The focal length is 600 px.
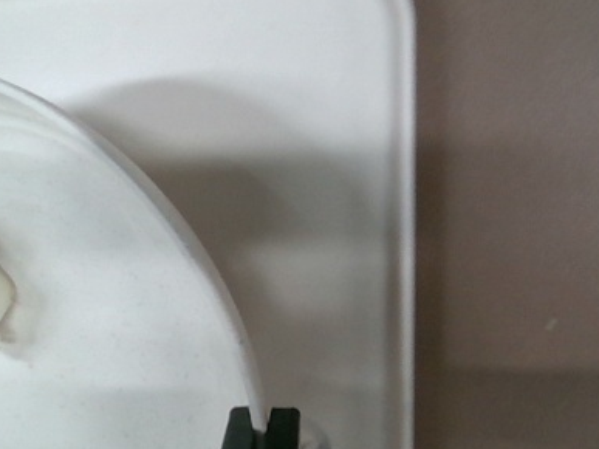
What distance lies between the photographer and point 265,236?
19.3 cm

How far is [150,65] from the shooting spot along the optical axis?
0.20m

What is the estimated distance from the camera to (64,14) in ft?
0.68

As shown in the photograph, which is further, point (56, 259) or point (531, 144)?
point (56, 259)

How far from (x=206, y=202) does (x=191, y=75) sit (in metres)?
0.04

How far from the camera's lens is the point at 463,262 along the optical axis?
175mm

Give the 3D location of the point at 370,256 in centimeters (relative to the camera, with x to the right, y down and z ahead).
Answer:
(2.2, 1.0, 18.3)

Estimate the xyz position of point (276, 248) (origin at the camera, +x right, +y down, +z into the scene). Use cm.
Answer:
(-0.7, 0.8, 19.2)

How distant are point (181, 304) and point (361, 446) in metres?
0.07

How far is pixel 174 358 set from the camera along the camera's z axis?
18.5cm

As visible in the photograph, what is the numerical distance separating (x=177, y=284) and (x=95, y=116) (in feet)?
0.23

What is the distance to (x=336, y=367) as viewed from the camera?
0.626ft

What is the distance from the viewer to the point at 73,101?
210 millimetres

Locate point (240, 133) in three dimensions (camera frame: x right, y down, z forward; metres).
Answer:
(-0.019, -0.029, 0.189)

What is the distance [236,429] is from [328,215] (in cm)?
7.1

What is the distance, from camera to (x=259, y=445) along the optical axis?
138mm

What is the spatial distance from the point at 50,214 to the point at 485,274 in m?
0.13

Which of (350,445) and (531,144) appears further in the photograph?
(350,445)

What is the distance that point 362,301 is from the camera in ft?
0.61

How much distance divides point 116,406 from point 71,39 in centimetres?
12.5

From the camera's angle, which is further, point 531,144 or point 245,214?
point 245,214
